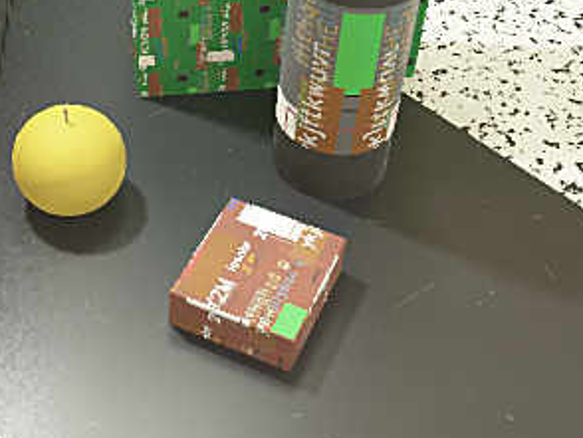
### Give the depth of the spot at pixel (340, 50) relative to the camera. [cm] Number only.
59.8

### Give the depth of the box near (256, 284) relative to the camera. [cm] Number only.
59.4

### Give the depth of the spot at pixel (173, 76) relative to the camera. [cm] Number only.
73.0

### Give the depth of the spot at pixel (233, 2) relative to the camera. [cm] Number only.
69.5

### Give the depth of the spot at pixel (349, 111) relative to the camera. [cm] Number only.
63.1

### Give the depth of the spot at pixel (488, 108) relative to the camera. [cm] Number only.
76.4

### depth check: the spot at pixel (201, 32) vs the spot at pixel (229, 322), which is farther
spot at pixel (201, 32)

